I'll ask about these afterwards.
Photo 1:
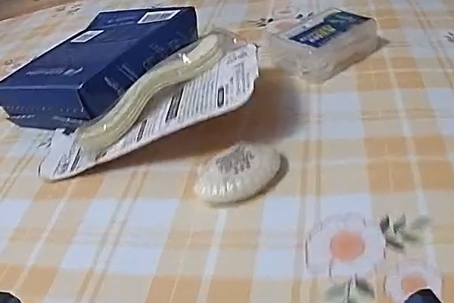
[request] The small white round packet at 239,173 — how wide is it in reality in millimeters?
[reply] 32 millimeters
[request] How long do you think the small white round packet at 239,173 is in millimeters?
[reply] 53 millimeters
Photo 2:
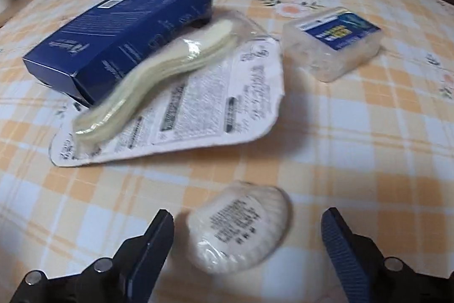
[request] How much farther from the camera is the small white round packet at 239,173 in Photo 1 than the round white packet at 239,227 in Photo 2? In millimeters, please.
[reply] 140 millimeters
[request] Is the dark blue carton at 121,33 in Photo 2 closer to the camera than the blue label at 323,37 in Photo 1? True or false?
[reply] True
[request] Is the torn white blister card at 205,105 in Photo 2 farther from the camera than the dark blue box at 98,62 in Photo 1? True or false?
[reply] False
